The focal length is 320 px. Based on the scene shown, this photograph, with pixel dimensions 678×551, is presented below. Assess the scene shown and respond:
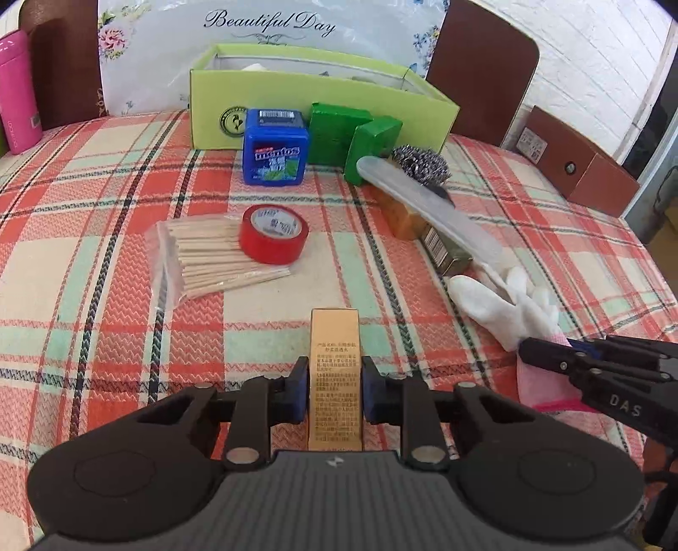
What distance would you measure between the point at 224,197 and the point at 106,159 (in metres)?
0.16

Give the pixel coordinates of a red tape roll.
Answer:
(273, 233)

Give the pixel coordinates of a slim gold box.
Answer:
(335, 339)

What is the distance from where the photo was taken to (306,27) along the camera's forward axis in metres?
0.31

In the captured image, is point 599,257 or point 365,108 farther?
point 599,257

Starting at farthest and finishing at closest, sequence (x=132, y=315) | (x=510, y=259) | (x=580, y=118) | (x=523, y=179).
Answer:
(x=580, y=118), (x=523, y=179), (x=510, y=259), (x=132, y=315)

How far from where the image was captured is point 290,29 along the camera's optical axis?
30.9 centimetres

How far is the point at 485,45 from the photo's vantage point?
0.35 m

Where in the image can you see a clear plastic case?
[424,208]

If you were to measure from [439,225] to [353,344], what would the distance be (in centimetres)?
13.4

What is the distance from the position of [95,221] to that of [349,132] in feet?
0.80

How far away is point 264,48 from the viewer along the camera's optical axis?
321 millimetres

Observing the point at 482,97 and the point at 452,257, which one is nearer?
the point at 452,257

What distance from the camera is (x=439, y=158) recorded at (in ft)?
0.98

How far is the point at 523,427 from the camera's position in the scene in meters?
0.06

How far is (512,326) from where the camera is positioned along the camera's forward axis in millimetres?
197

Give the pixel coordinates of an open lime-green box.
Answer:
(322,85)

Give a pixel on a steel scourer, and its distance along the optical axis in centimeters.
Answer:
(420, 163), 29.1 centimeters

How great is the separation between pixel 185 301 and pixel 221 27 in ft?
1.19

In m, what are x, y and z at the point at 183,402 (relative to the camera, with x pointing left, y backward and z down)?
(0.047, -0.086, 0.036)

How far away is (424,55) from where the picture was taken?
36.4cm

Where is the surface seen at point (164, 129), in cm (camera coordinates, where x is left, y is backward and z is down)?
(20.3, -30.2, -18.8)
